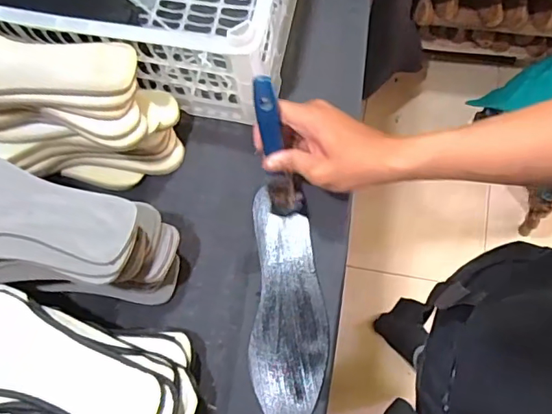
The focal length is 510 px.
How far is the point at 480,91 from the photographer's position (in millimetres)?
1538

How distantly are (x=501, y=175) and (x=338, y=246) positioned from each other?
7.44 inches

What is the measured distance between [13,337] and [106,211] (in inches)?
5.60

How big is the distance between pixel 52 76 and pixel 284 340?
0.330 metres

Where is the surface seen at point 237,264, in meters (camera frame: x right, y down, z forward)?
(-0.040, 0.062, 0.549)

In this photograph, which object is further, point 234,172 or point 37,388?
point 234,172

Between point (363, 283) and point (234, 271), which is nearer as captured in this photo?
point (234, 271)

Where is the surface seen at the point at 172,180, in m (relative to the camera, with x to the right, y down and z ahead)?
(-0.115, -0.030, 0.584)

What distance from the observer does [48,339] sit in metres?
0.467

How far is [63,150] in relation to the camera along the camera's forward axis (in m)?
0.560

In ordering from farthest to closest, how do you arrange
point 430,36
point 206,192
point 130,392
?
point 430,36 → point 206,192 → point 130,392

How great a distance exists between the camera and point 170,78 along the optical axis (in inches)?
22.65

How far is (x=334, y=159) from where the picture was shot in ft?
1.512

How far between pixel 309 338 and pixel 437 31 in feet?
3.618

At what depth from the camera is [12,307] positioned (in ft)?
1.579

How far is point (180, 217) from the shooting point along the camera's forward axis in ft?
1.860

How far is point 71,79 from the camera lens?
481 mm

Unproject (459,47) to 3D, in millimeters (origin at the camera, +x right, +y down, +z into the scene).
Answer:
(507, -442, 1370)

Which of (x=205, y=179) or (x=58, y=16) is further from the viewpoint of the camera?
(x=205, y=179)

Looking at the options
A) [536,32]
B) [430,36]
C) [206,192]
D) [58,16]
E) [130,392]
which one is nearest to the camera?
[130,392]

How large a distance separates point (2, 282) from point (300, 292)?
28.0 cm

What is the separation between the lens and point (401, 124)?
1.552 metres

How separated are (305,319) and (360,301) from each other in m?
0.876
